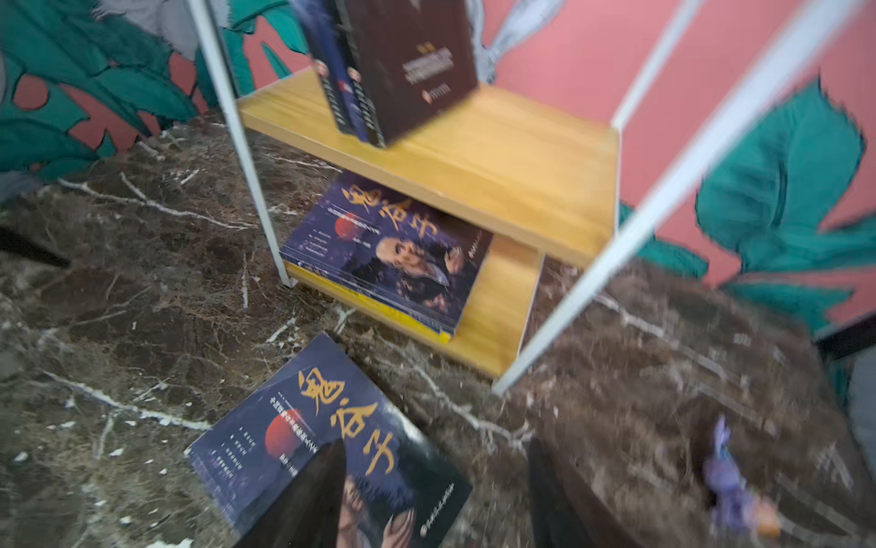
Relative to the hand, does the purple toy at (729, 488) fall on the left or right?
right

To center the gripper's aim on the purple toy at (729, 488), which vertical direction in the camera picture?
down

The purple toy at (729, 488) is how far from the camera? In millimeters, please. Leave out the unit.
299

